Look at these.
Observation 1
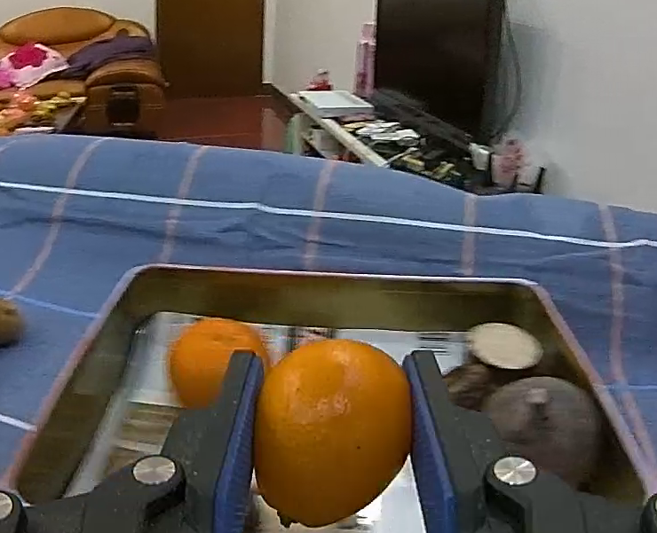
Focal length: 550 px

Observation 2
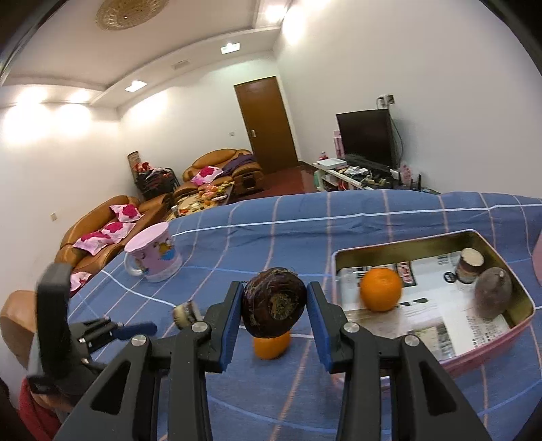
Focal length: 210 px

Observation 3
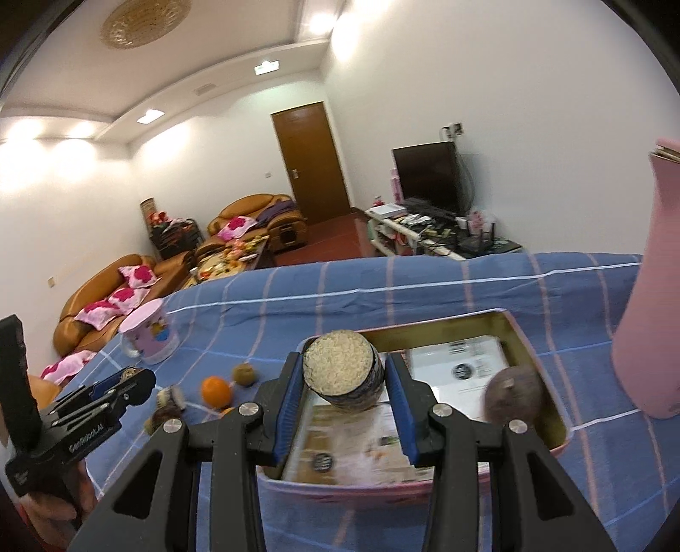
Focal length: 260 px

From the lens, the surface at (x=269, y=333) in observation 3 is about 340 millimetres away.
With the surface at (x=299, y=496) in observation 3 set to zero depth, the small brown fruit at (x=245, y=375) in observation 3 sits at 140 millimetres.
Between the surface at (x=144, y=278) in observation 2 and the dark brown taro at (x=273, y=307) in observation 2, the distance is 379 millimetres.
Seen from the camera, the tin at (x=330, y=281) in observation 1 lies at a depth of 260 millimetres.
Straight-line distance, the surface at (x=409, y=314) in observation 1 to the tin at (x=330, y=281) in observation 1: 45 millimetres.
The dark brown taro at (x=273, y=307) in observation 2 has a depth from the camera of 101 millimetres.
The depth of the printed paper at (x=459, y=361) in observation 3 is 229 millimetres.
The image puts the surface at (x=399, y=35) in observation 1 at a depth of 1839 millimetres.
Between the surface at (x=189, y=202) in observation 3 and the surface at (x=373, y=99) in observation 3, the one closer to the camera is the surface at (x=373, y=99) in observation 3.
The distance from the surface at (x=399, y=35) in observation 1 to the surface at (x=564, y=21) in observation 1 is 709 millimetres.
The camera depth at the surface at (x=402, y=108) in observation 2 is 1060 millimetres.
